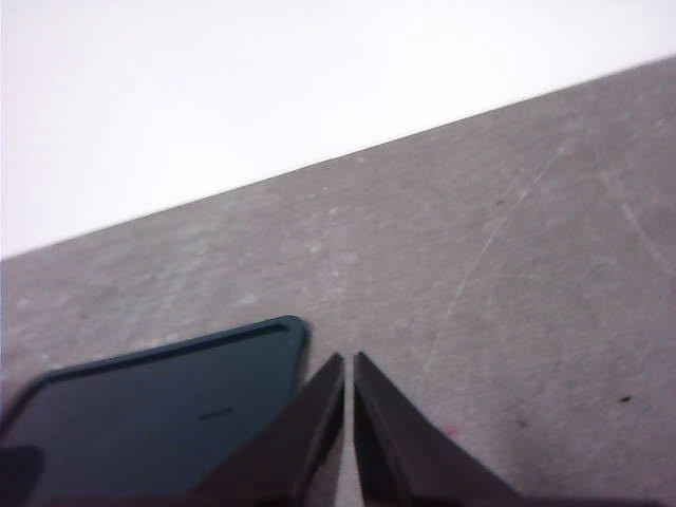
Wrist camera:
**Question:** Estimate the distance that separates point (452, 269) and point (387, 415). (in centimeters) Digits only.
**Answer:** 30.5

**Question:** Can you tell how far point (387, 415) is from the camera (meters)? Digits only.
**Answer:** 0.088

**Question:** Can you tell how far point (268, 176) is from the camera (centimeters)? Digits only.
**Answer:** 73.1

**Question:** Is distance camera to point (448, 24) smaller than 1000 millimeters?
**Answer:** yes

